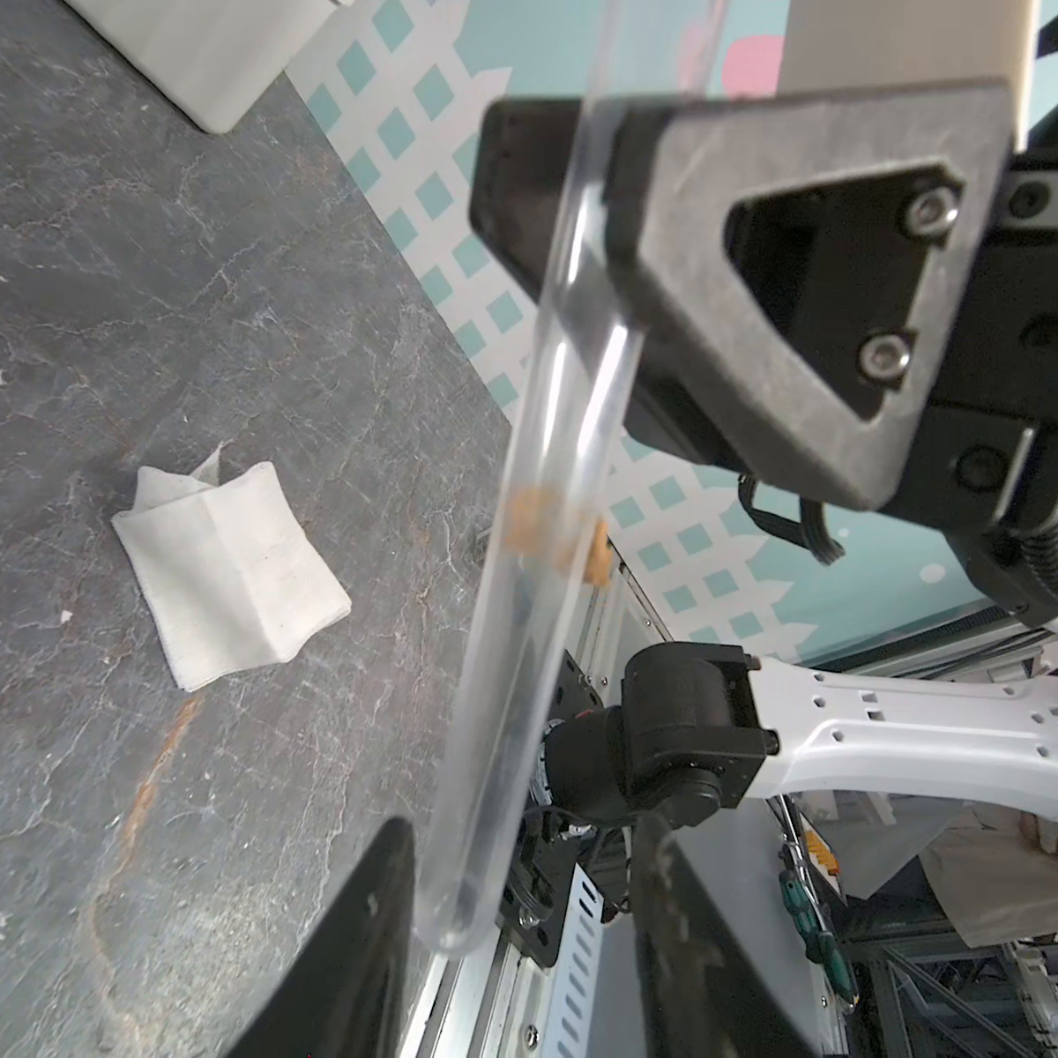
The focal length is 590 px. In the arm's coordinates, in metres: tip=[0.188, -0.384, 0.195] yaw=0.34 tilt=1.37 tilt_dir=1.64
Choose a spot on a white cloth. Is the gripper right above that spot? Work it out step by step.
White cloth: at (241, 589)
Where the gripper would land: (37, 974)
Error right in the picture ≈ 0.001 m
Error up in the picture ≈ 0.115 m
Picture right, in the arm's axes = (cos(yaw), sin(yaw)) = (cos(0.34), sin(0.34)) = (0.943, 0.333)
Picture up, in the arm's axes = (-sin(yaw), cos(yaw)) = (-0.333, 0.943)
Move = error right * picture right + error up * picture up = 0.001 * (0.943, 0.333) + 0.115 * (-0.333, 0.943) = (-0.037, 0.109) m
New position = tip + move = (0.188, -0.384) + (-0.037, 0.109) = (0.151, -0.275) m
Distance to move = sqrt((-0.037)^2 + 0.109^2) = 0.115 m
Lined up (within 0.02 m)? 0.115 >= 0.02, so no
